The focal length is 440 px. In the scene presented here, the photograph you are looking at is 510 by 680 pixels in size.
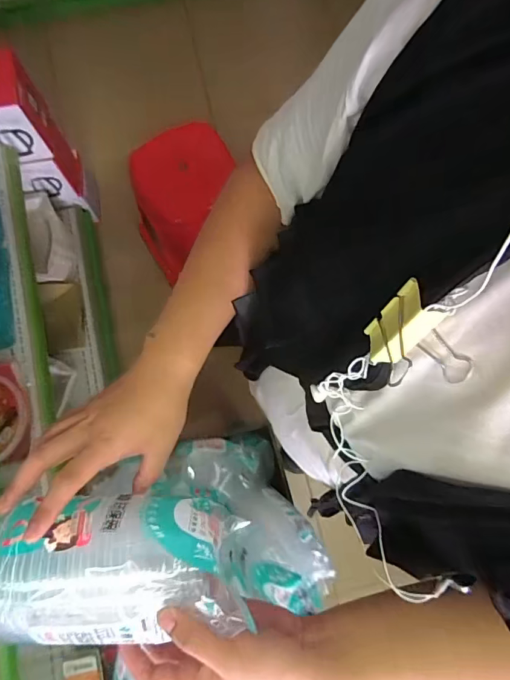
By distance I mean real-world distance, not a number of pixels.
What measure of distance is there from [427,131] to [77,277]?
5.001 feet

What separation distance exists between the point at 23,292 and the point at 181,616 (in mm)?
1112

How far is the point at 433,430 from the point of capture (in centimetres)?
28.9

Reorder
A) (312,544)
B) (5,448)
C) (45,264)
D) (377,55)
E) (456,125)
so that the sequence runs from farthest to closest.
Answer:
(45,264)
(5,448)
(312,544)
(377,55)
(456,125)

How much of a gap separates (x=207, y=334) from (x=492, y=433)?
0.249 m

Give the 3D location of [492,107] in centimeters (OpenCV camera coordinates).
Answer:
(10.8, -10.5, 19.9)

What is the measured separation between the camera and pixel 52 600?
347 millimetres

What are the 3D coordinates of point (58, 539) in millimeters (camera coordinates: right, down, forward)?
(-151, 153, 337)

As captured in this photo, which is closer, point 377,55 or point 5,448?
point 377,55

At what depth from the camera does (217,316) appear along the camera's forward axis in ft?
1.371

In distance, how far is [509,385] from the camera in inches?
9.02

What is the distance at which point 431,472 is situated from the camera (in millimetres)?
299

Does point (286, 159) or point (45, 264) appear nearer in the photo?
point (286, 159)

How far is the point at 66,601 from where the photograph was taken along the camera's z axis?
0.347 metres

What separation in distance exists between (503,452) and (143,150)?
1267mm

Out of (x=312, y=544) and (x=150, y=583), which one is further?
(x=312, y=544)

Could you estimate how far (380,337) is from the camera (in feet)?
0.881

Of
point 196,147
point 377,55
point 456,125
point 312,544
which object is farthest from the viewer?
point 196,147

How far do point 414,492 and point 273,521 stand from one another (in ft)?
1.243

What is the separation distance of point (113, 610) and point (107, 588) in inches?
0.82

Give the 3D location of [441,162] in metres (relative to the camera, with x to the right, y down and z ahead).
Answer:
(0.094, -0.089, 0.221)

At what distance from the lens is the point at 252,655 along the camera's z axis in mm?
340

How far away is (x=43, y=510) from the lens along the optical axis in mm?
333
